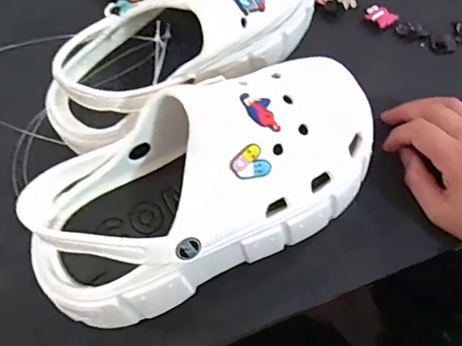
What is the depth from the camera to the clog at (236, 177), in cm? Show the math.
Edge pixels: (34, 269), (366, 96)
Real size across the line of sight ≈ 26.1 cm
Size in pixels = √((366 - 34)² + (269 - 96)²) = 374 px
Focal length ≈ 470 px
Depth = focal length × real size / size in pixels = 470 × 26.1 / 374 = 32.8 cm
